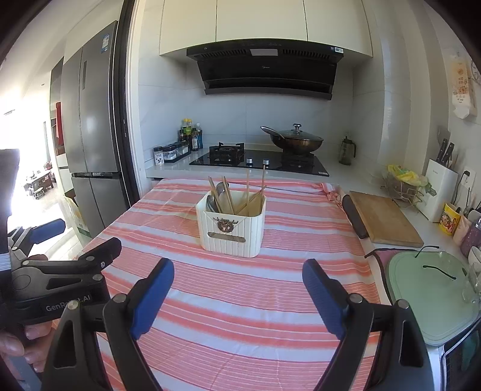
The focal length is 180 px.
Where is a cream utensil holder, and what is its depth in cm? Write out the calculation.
Location: (224, 234)
Edge pixels: (197, 222), (263, 227)
Size in the image = √((263 - 197)² + (227 - 222)²) = 66 px
Physical size ≈ 15.9 cm
Depth = focal length × physical size / size in the image = 180 × 15.9 / 66 = 43.4 cm
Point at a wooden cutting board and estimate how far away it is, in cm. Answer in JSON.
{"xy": [386, 224], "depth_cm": 42.8}
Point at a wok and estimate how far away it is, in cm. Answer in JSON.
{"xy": [296, 141], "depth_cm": 87.2}
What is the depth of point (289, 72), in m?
0.883
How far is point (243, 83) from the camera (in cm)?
102.7
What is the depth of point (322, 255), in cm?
44.5
